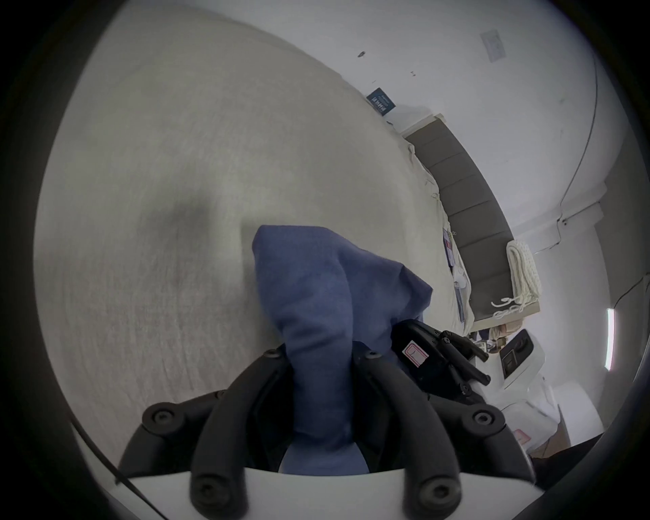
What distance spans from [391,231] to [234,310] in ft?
0.880

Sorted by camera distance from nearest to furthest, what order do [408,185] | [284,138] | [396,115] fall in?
[284,138], [408,185], [396,115]

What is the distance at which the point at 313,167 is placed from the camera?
0.656ft

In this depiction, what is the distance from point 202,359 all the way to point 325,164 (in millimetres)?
233

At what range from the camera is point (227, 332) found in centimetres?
9.5

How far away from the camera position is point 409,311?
0.167 m

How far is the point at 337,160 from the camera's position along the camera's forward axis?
0.245 meters

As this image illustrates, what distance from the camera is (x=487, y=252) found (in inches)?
24.35

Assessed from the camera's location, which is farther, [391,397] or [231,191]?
[231,191]

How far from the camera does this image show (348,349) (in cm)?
9.2

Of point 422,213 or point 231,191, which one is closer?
point 231,191

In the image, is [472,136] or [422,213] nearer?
[422,213]

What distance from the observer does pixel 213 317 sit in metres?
0.092

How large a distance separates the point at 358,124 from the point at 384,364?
0.503 m

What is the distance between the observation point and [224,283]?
0.103 m

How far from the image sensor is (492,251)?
0.602 meters

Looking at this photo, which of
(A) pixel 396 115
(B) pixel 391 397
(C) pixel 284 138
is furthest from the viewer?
(A) pixel 396 115

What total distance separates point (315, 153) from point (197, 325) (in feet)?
0.715

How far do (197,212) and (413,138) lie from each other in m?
1.271

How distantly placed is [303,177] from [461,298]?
0.730 metres

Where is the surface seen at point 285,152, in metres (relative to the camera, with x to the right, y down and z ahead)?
(-0.041, -0.111, 0.174)

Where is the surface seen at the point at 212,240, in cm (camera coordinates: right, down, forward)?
(-6.9, -1.3, 10.4)

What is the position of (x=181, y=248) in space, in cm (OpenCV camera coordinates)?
(-8.1, -0.7, 8.9)
